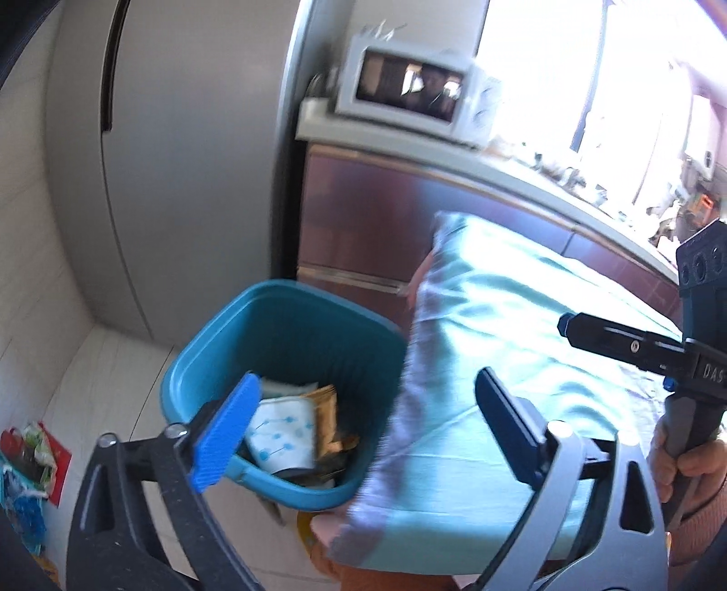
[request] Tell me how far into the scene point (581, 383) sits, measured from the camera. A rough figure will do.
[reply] Estimated at 8 in.
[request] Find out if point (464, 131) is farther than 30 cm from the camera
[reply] Yes
